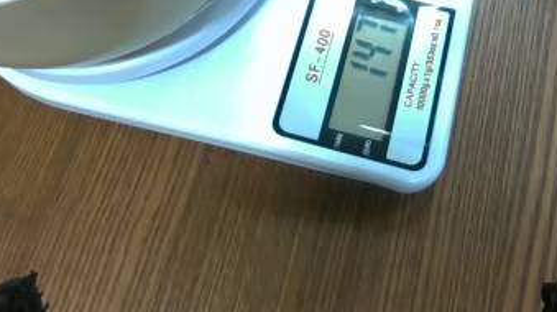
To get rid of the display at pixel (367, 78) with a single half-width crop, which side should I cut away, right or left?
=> right
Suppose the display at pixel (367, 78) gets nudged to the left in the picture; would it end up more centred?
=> yes
